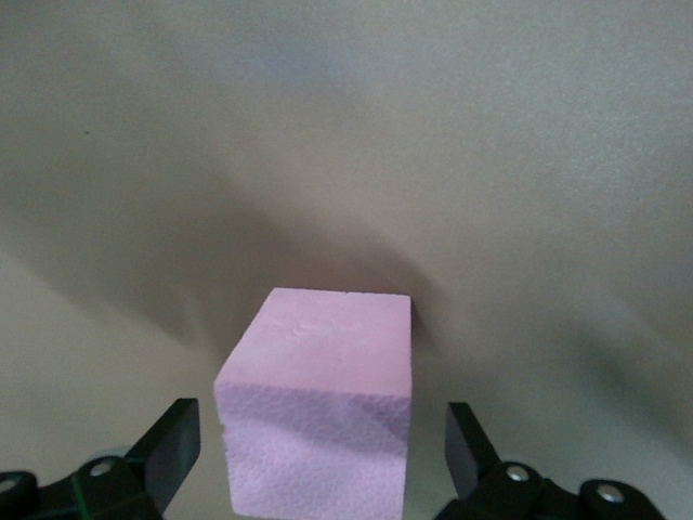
Which is the closer of the two, the spot at pixel [358, 384] or the spot at pixel [64, 187]?

the spot at pixel [358, 384]

Which is the closer of the two, the spot at pixel [641, 397] or the pink block seen at [326, 402]?

the pink block seen at [326, 402]

Which is the closer of the two, the spot at pixel [616, 174] or the spot at pixel [363, 375]?

the spot at pixel [363, 375]

If you stretched a string from the pink block seen at [326, 402] straight to the spot at pixel [358, 384], how long would it be? No need to be exact.

0.01 m

What's the spatial distance between the spot at pixel [64, 187] and the spot at pixel [641, 397]? No need to be exact.

0.26 m

Please determine how far apart the spot at pixel [616, 174] and the spot at pixel [123, 139] are. No need to be exact.

0.18 m

